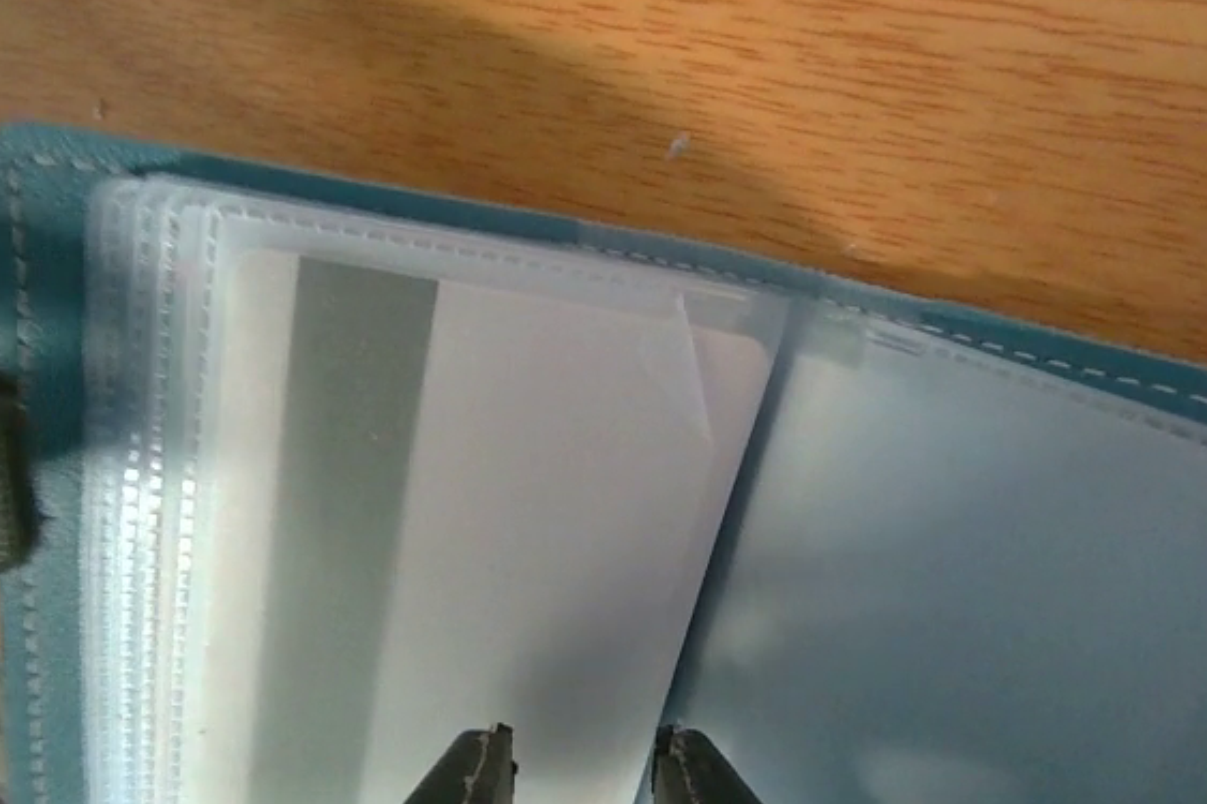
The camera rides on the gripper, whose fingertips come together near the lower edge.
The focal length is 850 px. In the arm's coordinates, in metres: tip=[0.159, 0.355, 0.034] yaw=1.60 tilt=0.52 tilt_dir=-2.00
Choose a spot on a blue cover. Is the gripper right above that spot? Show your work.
Blue cover: at (37, 170)
Going straight down, the gripper lands at: (598, 758)
Offset right in the picture ≈ -0.040 m
Offset up in the picture ≈ 0.065 m
Picture right, in the arm's axes = (cos(yaw), sin(yaw)) = (cos(1.60), sin(1.60)) = (-0.029, 1.000)
Picture up, in the arm's axes = (-sin(yaw), cos(yaw)) = (-1.000, -0.029)
Move = offset right · picture right + offset up · picture up = -0.040 · (-0.029, 1.000) + 0.065 · (-1.000, -0.029) = (-0.064, -0.042) m
New position = tip + move = (0.159, 0.355) + (-0.064, -0.042) = (0.095, 0.313) m
Length of the move = √((-0.064)² + (-0.042)²) = 0.077 m
Lined up (within 0.02 m)? 0.077 ≥ 0.02, so no
